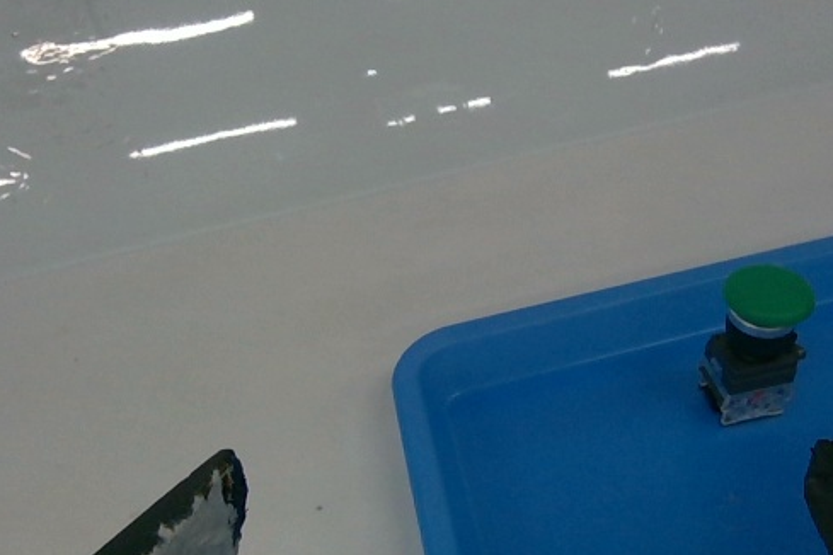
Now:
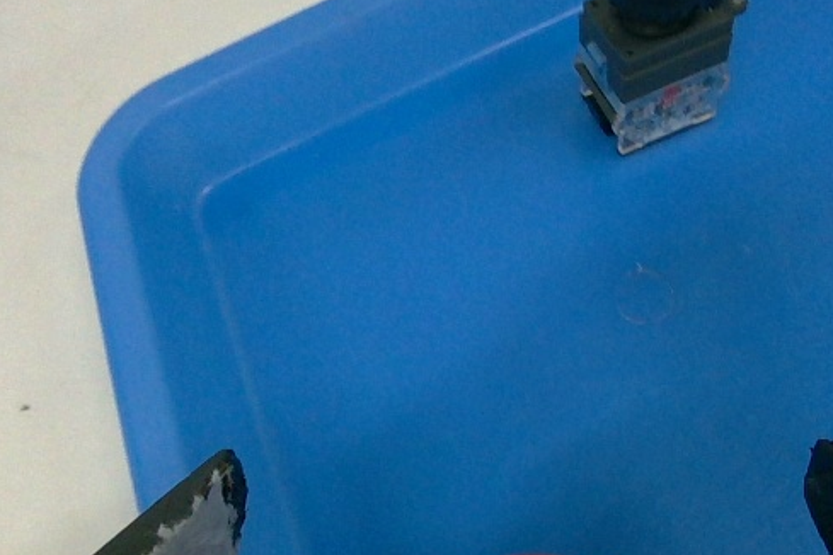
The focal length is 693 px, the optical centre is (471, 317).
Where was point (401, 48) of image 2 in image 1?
[589, 336]
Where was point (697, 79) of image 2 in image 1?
[774, 389]
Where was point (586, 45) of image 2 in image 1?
[710, 358]
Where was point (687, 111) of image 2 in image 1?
[766, 407]
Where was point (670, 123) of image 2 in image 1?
[755, 412]
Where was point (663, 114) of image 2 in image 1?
[751, 406]
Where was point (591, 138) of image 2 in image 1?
[704, 412]
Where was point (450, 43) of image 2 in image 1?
[618, 338]
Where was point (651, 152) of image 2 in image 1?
[742, 426]
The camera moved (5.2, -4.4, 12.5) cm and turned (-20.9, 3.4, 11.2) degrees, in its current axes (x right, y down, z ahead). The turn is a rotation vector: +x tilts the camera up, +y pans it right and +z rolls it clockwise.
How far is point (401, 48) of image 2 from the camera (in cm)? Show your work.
Match in image 1: (589, 336)
Lens distortion: small
With the camera's turn undone = (589, 336) rotated by (20.9, -3.4, -11.2) degrees = (529, 55)
Disparity in x = 529 - 401 = 128 px
Pixels from centre = 529 - 471 = 58 px
Depth = (focal length · move right - pixels from centre · move ahead) / disparity = (693 · 5.2 - 58 · 12.5) / 128 = (3603.6 - 725) / 128 = 2878.6 / 128 = 22.5 cm
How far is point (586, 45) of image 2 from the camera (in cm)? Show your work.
Match in image 1: (710, 358)
Lens distortion: small
With the camera's turn undone = (710, 358) rotated by (20.9, -3.4, -11.2) degrees = (655, 55)
Disparity in x = 655 - 586 = 69 px
Pixels from centre = 655 - 471 = 184 px
Depth = (focal length · move right - pixels from centre · move ahead) / disparity = (693 · 5.2 - 184 · 12.5) / 69 = (3603.6 - 2300) / 69 = 1303.6 / 69 = 18.9 cm
